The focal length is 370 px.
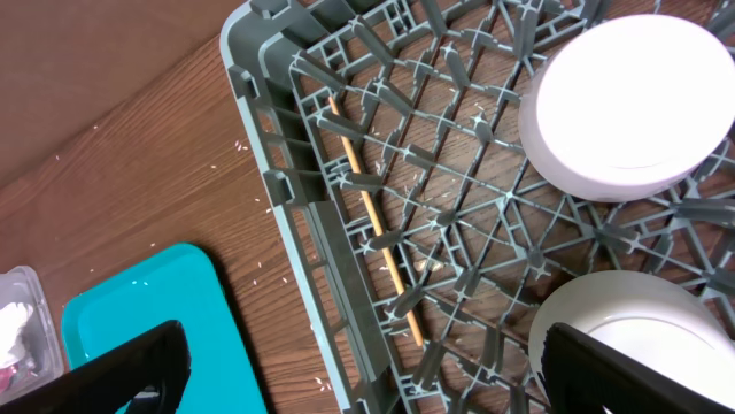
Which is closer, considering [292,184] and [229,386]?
[292,184]

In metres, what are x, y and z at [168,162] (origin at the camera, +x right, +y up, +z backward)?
(-0.249, 0.054, -0.470)

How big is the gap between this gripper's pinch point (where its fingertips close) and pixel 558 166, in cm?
19.5

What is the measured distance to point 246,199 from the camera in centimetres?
42.6

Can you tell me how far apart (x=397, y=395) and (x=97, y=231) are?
0.47 metres

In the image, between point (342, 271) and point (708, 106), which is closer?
point (708, 106)

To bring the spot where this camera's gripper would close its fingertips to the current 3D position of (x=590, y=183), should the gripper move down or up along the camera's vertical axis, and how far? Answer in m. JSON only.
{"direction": "up", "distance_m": 0.048}

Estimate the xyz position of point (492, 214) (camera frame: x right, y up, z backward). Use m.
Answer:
(0.109, -0.008, -0.319)

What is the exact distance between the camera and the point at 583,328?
8.51 inches

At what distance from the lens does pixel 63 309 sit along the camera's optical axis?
21.70 inches

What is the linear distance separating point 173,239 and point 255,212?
0.431 ft

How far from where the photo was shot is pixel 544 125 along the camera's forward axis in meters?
0.23

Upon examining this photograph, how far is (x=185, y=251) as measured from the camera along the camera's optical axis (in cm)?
44.8

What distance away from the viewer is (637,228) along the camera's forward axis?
0.28 meters

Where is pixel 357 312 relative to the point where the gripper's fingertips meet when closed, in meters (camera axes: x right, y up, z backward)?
(-0.006, -0.058, -0.232)

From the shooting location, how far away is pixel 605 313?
21.4cm

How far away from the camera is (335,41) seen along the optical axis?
0.36 metres

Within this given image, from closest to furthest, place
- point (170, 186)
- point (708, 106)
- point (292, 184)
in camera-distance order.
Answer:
point (708, 106) < point (292, 184) < point (170, 186)

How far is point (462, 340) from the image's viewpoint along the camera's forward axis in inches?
13.28

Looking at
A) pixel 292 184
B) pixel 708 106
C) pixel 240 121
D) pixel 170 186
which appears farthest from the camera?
pixel 170 186

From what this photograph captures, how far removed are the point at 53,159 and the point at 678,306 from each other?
2.444 ft

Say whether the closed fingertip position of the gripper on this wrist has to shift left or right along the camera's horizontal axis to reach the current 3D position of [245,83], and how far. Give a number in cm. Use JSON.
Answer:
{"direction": "left", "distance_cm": 10.0}

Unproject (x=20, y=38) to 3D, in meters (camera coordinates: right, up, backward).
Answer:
(-0.326, 0.158, -0.350)

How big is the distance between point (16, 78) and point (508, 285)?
21.30 inches

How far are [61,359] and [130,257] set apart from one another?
8.58 inches

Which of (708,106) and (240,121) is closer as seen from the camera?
(708,106)

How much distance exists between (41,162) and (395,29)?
579 millimetres
